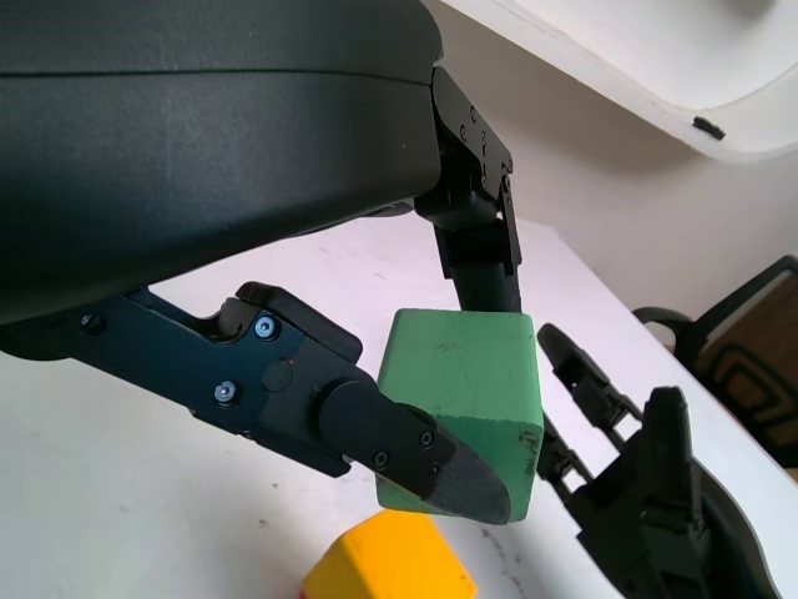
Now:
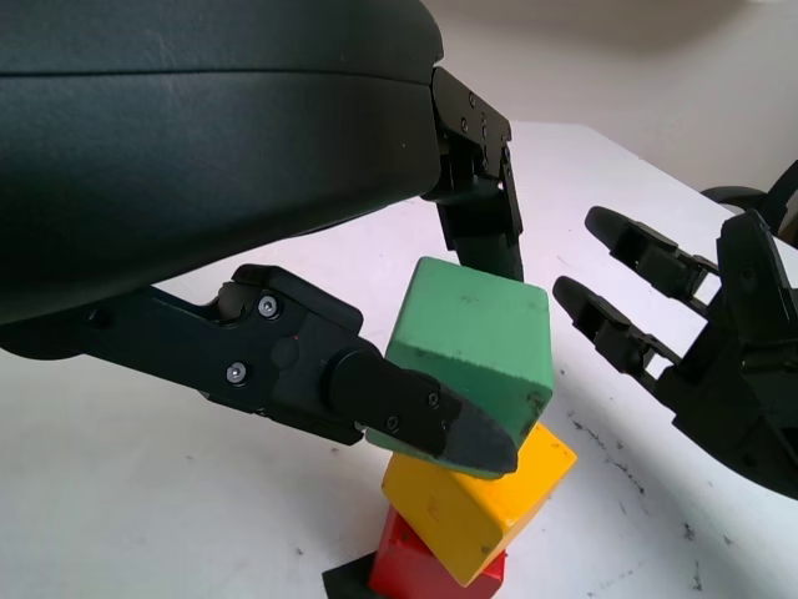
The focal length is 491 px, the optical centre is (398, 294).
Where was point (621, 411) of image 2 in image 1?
[527, 524]
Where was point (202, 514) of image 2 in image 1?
[126, 570]
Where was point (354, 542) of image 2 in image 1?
out of view
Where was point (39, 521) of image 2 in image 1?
out of view
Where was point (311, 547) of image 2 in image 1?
out of view
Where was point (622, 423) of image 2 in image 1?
[525, 537]
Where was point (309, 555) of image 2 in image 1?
out of view
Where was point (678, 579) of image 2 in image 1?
out of view
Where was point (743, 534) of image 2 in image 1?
out of view
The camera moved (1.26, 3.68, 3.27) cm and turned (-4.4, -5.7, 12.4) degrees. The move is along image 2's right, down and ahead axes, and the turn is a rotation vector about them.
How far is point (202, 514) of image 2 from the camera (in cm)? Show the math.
Same point in image 1: (126, 570)
Lens distortion: small
Without the rotation = (126, 570) rotated by (4.4, 5.7, -12.4) degrees = (251, 554)
Shift in x = 251 - 202 = 49 px
Pixels from centre = 251 - 398 = -147 px
Depth = (focal length * move right - pixels from centre * move ahead) / shift = (491 * 1.26 - (-147) * 3.27) / 49 = (618.66 - (-480.69)) / 49 = 1099.35 / 49 = 22.4 cm
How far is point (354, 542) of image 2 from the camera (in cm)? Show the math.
Same point in image 1: out of view, so can't triangulate
Depth ≈ 22.9 cm
